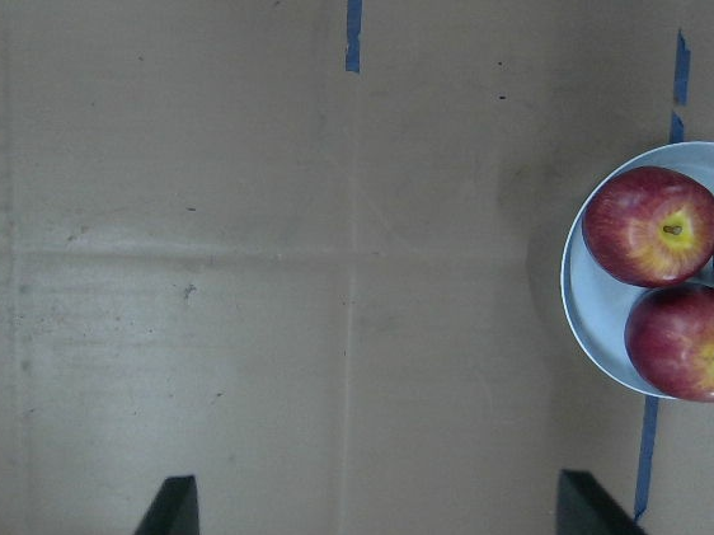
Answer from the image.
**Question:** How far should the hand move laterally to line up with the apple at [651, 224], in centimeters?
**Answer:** 18.3 centimeters right

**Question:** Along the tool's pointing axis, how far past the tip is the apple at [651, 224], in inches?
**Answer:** around 8.1 inches

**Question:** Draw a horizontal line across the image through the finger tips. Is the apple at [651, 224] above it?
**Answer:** yes

